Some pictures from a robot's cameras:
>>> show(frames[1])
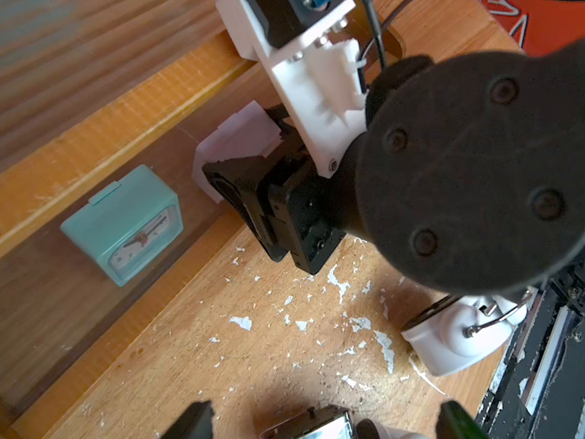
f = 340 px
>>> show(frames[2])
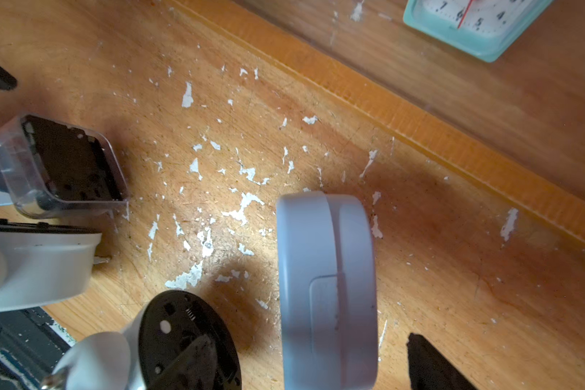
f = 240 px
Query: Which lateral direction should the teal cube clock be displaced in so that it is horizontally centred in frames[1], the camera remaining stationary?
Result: right
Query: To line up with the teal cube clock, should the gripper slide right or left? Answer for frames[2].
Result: right
